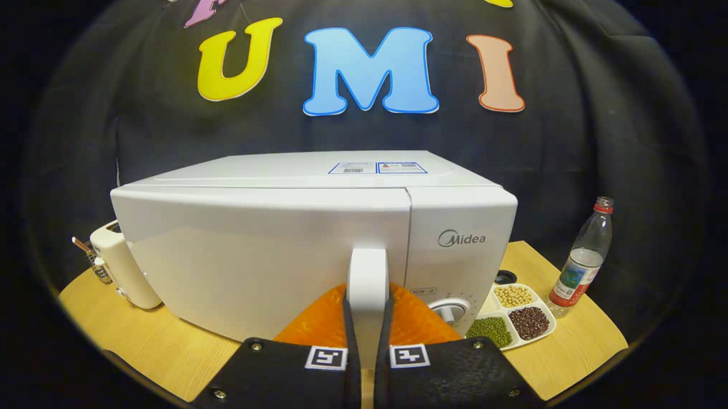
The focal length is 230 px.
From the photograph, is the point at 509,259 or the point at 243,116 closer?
the point at 509,259

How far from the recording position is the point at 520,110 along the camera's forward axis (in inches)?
19.80

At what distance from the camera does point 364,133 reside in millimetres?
553

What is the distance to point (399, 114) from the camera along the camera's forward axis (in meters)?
0.534

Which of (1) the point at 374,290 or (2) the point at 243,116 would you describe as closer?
(1) the point at 374,290

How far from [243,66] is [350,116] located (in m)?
0.381

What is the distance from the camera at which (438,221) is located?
128 millimetres

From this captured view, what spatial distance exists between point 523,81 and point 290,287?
777mm

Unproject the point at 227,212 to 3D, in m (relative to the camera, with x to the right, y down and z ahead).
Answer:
(-0.089, 0.007, 0.134)

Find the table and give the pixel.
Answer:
[153,347]

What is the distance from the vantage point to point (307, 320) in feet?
0.323

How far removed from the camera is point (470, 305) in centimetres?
15.5

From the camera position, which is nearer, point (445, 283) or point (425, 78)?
point (445, 283)

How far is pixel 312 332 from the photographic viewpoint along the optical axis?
0.089 metres

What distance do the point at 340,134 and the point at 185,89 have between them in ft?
1.875

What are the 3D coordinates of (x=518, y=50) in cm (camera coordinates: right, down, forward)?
(47.8, -53.8, 44.2)

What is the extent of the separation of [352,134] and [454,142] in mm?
260

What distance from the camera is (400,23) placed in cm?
45.0
